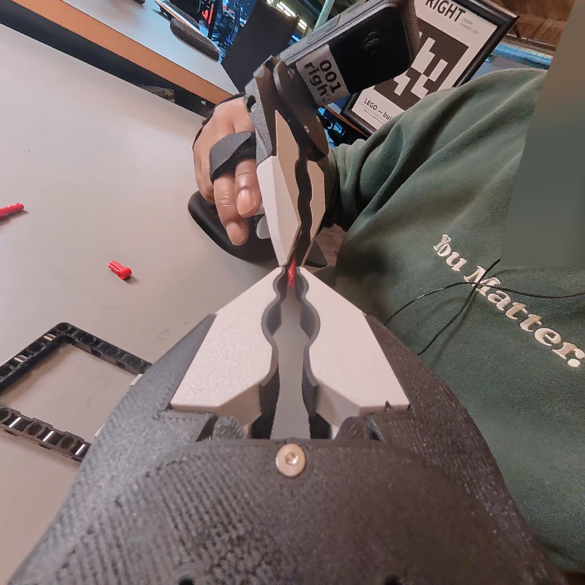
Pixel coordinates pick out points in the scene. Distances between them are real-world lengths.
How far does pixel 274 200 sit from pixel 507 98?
0.27 m

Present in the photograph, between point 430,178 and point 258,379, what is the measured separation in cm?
28.8

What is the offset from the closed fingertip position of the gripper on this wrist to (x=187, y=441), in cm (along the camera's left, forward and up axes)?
(2.4, -9.6, -4.9)

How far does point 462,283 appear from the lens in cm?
19.7

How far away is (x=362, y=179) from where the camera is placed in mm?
372

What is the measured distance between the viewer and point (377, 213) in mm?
301

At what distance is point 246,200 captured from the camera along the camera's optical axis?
159 millimetres

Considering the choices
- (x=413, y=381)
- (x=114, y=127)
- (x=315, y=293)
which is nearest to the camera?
(x=413, y=381)

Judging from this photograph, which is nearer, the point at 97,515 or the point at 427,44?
the point at 97,515

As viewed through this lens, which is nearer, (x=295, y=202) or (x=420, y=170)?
(x=295, y=202)

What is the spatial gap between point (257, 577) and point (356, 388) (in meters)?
0.04

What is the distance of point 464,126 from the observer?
10.35 inches

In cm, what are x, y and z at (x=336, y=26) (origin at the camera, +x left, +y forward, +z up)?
(-3.0, 16.6, 17.9)

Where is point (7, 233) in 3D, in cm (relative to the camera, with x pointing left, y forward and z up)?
(20.9, 17.9, 4.3)

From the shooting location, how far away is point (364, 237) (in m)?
0.30

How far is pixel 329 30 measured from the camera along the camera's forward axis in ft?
0.56

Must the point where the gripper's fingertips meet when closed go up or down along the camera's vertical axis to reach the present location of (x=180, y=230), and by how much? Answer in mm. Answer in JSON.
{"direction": "up", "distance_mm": 54}

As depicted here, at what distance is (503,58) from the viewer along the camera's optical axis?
11.977 feet

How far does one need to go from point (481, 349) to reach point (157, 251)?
290 mm

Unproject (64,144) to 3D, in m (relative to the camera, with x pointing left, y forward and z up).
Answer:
(0.250, 0.269, 0.162)

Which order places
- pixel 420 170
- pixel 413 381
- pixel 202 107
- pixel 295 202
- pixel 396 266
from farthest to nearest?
pixel 202 107
pixel 420 170
pixel 396 266
pixel 295 202
pixel 413 381

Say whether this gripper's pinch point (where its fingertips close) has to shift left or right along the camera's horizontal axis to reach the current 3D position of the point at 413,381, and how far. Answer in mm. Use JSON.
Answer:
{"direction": "right", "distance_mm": 35}

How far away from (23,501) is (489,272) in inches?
12.05

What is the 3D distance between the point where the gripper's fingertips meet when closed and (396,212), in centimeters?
19.0

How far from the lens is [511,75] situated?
0.24 meters

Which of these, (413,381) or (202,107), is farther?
(202,107)

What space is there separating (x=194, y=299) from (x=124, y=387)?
0.287 feet
